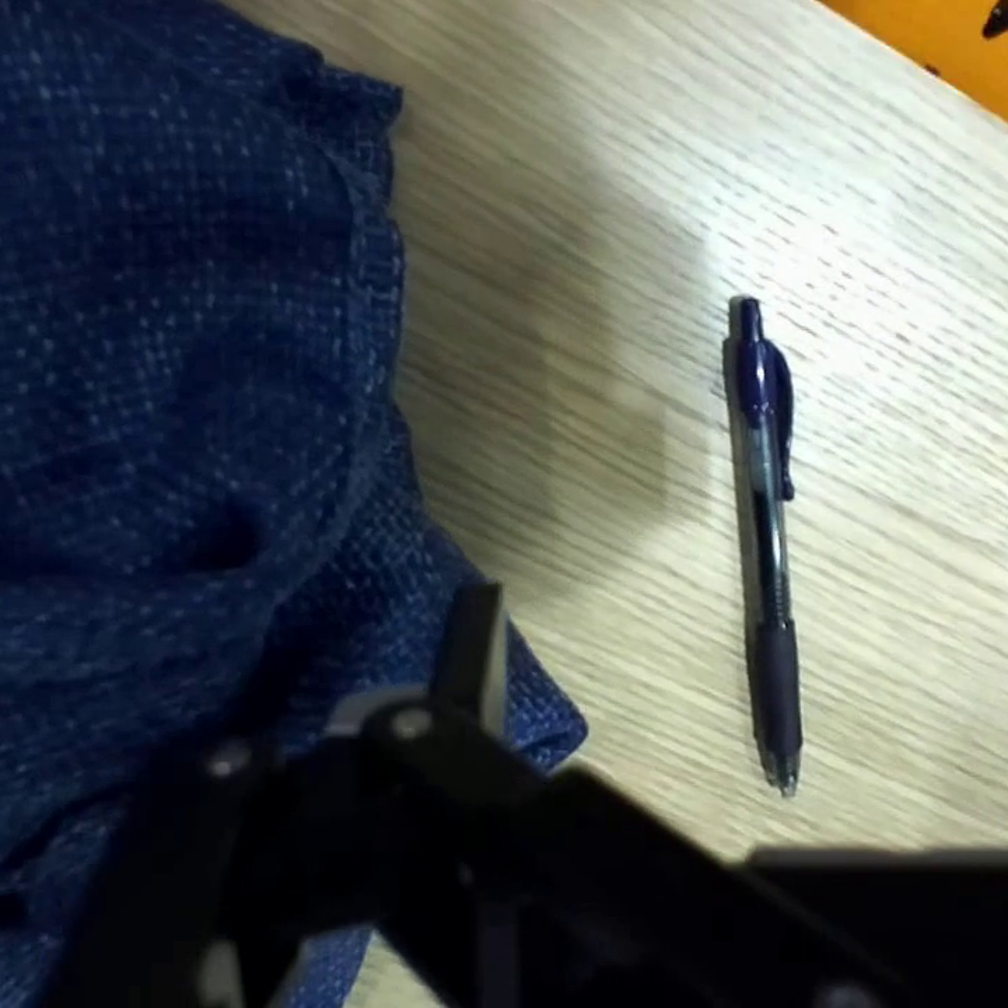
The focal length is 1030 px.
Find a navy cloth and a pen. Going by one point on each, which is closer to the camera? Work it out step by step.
Navy cloth: pixel (51, 499), depth ≈ 18.4 cm
Pen: pixel (760, 394), depth ≈ 27.1 cm
Compare the depths: 18.4 < 27.1
Closer: navy cloth
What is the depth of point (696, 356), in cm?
27.4
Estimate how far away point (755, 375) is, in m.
0.270
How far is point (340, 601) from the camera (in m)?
0.211
